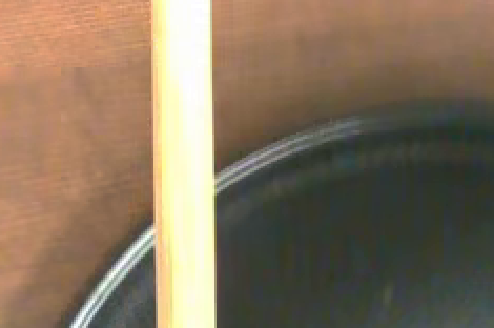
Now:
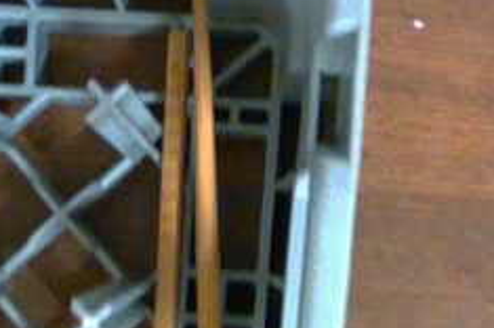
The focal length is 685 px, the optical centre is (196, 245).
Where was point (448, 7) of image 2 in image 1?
out of view
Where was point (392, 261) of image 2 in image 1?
out of view
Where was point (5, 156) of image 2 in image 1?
out of view
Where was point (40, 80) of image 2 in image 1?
out of view
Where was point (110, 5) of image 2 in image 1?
out of view
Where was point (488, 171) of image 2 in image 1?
out of view
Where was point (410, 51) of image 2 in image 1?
out of view
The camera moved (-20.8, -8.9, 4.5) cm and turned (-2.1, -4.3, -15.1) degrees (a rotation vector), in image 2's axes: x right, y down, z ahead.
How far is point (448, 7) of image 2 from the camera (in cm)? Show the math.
Same point in image 1: out of view, so can't triangulate
Depth by eye: about 25.1 cm
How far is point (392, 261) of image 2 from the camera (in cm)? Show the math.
Same point in image 1: out of view, so can't triangulate
Depth by eye: about 25.4 cm
